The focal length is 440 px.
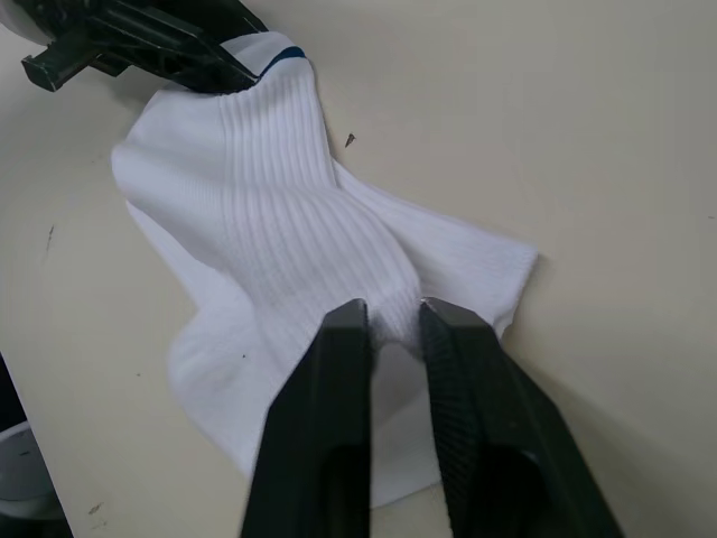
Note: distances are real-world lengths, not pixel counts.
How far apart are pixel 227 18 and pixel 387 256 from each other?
0.160 meters

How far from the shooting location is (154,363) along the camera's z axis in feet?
0.550

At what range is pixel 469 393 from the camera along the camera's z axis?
0.210ft

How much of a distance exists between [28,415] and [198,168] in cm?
12.5

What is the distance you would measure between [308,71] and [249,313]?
11.6 centimetres

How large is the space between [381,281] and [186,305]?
3.83 inches

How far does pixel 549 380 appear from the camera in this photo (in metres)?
0.119

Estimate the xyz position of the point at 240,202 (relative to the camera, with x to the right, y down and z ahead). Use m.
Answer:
(-0.041, -0.022, 0.153)

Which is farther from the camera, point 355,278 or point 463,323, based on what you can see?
point 355,278

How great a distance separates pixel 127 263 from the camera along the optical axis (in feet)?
0.652

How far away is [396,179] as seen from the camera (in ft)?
0.557

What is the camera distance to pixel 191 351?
0.145 m

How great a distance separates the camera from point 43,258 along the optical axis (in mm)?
220

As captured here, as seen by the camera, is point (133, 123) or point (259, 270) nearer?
point (259, 270)

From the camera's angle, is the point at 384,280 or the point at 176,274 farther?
the point at 176,274

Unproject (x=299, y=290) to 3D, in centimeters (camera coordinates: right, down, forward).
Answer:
(-1.7, 0.7, 12.4)

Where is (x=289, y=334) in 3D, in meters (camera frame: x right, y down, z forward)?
(-0.019, 0.019, 0.121)

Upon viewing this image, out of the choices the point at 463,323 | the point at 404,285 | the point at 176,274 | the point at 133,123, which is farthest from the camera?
the point at 133,123

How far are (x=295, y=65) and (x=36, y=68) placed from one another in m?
0.107

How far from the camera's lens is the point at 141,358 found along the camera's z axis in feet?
0.563

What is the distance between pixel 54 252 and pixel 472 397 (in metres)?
0.233

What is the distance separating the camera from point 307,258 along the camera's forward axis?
127mm

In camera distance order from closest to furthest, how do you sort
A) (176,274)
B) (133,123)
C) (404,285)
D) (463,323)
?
(463,323)
(404,285)
(176,274)
(133,123)
